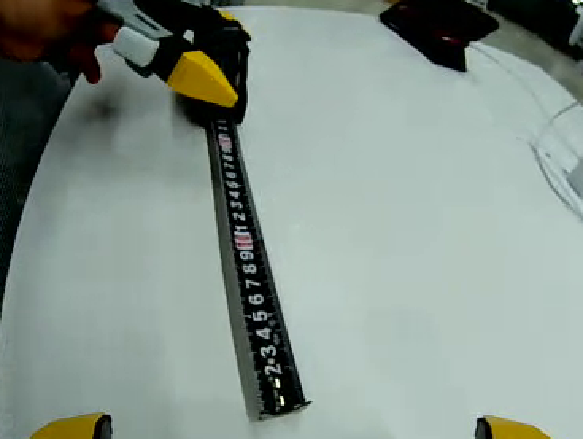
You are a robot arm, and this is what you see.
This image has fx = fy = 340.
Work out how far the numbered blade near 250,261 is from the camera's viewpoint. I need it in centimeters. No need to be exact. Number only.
20

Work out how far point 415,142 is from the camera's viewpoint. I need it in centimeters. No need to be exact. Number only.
31

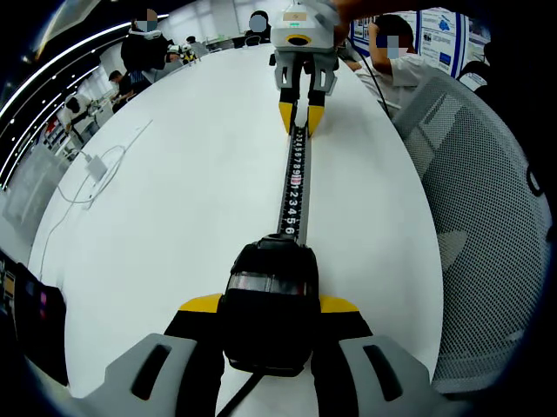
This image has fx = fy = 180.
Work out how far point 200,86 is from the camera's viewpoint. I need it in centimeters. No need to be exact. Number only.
49

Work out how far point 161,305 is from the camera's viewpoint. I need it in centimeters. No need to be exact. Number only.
15

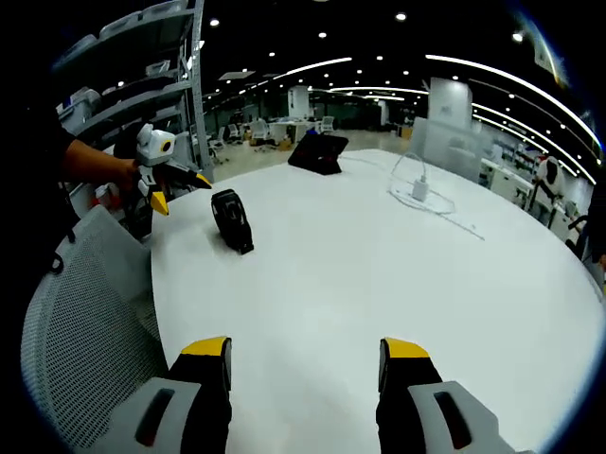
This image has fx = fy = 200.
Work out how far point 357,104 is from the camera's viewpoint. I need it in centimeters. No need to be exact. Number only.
462

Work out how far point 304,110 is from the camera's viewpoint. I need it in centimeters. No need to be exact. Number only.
448

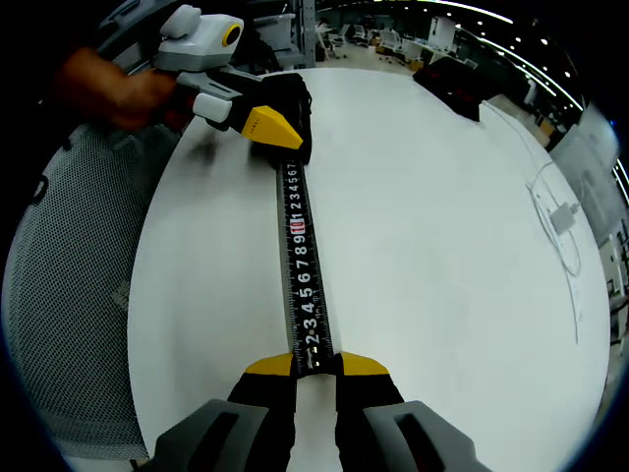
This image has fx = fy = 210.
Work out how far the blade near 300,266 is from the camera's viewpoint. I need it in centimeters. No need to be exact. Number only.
13

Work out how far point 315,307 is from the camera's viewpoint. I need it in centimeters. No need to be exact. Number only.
12

